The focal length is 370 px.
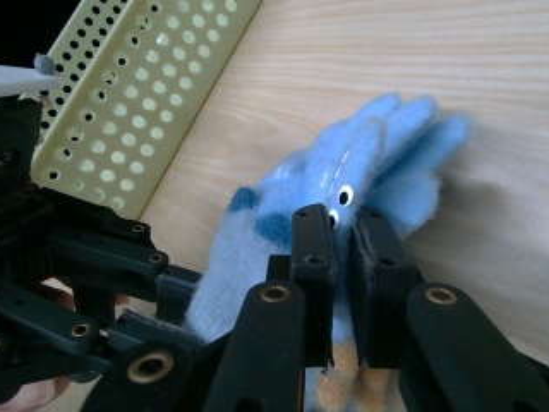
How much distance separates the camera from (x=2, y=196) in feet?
0.516

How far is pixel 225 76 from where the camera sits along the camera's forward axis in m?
0.306

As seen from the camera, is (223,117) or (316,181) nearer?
(316,181)

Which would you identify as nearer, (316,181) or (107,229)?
(316,181)

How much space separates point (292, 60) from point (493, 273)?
18.9 cm

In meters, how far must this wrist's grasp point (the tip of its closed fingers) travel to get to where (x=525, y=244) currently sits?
0.066

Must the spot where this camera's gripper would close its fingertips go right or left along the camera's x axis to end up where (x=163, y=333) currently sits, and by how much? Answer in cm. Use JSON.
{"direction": "left", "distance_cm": 4.6}

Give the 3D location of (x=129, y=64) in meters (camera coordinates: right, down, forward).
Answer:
(-0.099, -0.098, 0.263)

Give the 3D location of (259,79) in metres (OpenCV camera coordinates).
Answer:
(-0.010, -0.091, 0.269)

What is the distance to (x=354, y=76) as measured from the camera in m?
0.203

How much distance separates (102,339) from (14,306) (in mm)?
37

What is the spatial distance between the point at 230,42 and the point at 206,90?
4.5cm

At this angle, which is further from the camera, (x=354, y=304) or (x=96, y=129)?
(x=96, y=129)

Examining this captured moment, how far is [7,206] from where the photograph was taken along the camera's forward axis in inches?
6.16

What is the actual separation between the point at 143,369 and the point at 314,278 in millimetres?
34

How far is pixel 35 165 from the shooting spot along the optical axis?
24.1 centimetres

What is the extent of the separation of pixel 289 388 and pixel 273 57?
0.257 meters

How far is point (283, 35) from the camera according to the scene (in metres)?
0.273

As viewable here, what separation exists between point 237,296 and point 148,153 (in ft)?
0.691

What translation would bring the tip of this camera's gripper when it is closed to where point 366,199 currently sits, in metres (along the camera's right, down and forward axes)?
(0.012, -0.008, -0.001)

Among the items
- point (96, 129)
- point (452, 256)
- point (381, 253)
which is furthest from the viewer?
point (96, 129)

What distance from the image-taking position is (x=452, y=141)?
0.361 ft

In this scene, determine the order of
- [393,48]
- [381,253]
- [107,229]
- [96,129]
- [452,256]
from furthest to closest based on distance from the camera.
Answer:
[96,129] → [393,48] → [107,229] → [452,256] → [381,253]

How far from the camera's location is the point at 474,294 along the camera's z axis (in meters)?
0.120

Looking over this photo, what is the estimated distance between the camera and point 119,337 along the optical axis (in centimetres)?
10.6

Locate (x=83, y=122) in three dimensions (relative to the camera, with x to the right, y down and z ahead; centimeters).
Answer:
(-12.5, -5.5, 25.3)

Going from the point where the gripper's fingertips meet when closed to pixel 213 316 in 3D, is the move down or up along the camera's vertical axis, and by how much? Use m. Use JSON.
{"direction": "down", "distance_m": 0.025}
